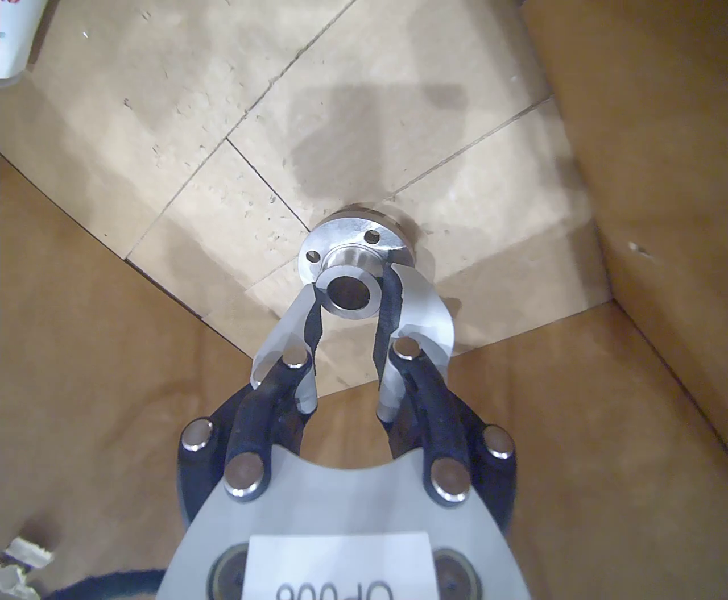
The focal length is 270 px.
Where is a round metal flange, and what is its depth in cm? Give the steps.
Location: (342, 257)
Endpoints: (314, 228), (377, 278)
Apparent span = sqrt((377 - 314)^2 + (278 - 228)^2) = 80 px
Actual span ≈ 3.7 cm
Depth = focal length * actual span / apparent span = 270 * 3.7 / 80 = 12.5 cm
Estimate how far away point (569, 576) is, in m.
0.08
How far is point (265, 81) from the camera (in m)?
0.10
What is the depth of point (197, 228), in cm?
14.9
